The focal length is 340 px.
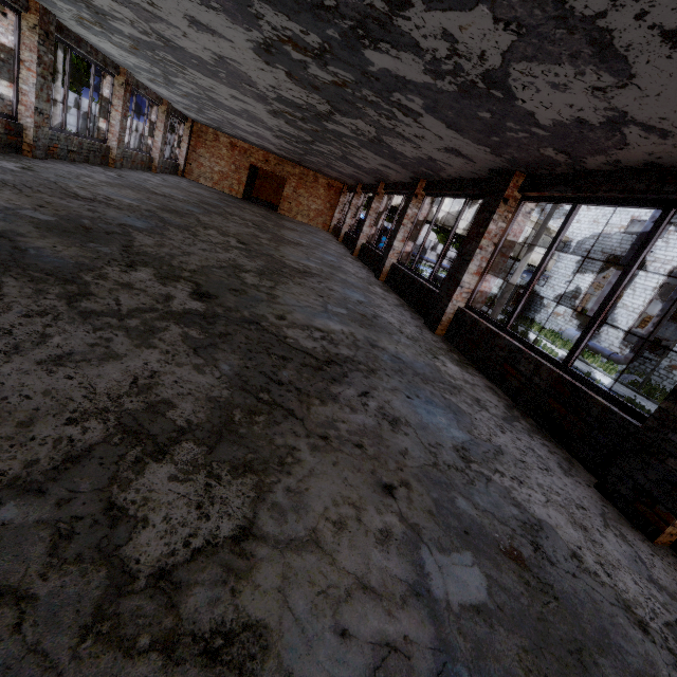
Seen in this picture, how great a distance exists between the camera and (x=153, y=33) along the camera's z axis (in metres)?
6.27

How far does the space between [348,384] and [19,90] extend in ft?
35.1

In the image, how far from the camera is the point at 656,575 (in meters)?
2.46

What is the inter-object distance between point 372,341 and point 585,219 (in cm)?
3133

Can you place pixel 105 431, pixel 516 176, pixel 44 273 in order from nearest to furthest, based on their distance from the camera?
pixel 105 431, pixel 44 273, pixel 516 176

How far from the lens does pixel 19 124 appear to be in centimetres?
800

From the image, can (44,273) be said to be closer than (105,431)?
No

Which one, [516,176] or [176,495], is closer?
[176,495]

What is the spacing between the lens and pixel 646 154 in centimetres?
364

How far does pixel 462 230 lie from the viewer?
1057 inches

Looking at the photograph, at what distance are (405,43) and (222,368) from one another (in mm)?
3619

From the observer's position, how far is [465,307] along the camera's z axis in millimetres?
6672

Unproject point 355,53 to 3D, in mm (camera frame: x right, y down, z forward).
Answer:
(204, -3337, 3963)

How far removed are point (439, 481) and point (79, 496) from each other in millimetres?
2202

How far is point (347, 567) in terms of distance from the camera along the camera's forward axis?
166 centimetres

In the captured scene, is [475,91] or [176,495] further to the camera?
[475,91]

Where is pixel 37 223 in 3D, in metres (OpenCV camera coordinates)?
(-3.92, -1.49, 4.41)

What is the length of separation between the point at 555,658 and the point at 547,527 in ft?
3.39

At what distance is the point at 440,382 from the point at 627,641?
2.84m

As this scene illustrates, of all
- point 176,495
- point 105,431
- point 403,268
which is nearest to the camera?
point 176,495

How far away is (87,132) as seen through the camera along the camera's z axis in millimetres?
10859

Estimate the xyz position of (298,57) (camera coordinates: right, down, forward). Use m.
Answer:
(-0.56, -3.93, 4.74)

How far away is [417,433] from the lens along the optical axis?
307 centimetres
